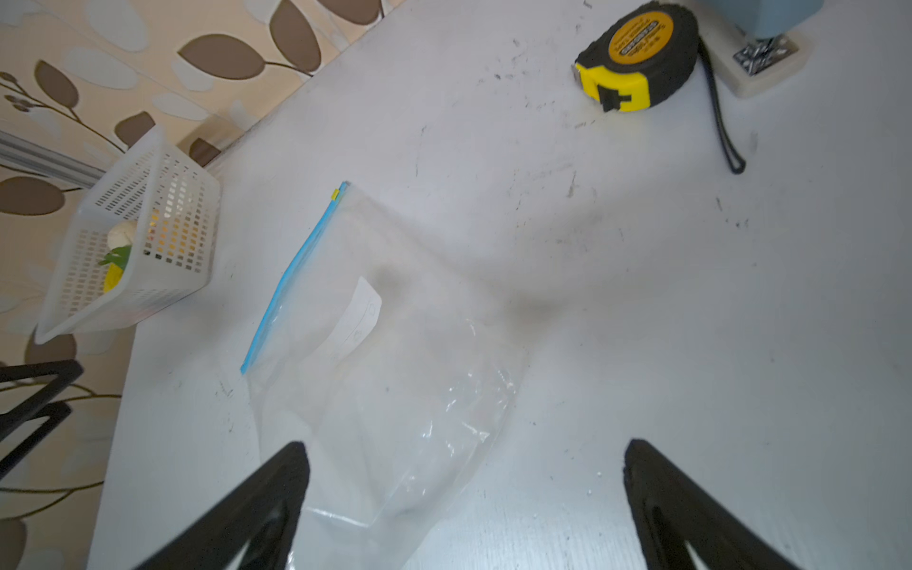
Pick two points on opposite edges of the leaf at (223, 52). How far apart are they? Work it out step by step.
True span ≈ 7.0 cm
Opposite edges: (214, 75), (230, 36)
Span in pixels = √((230 - 214)² + (75 - 36)²) = 42 px
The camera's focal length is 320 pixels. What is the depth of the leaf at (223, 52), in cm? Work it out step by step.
Depth = focal length · true span / span in pixels = 320 · 7.0 / 42 = 53.3 cm
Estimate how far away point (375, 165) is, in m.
0.388
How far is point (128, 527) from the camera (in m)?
0.456
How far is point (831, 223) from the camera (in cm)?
18.2
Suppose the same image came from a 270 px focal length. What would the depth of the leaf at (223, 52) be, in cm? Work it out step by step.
Depth = focal length · true span / span in pixels = 270 · 7.0 / 42 = 45.0 cm
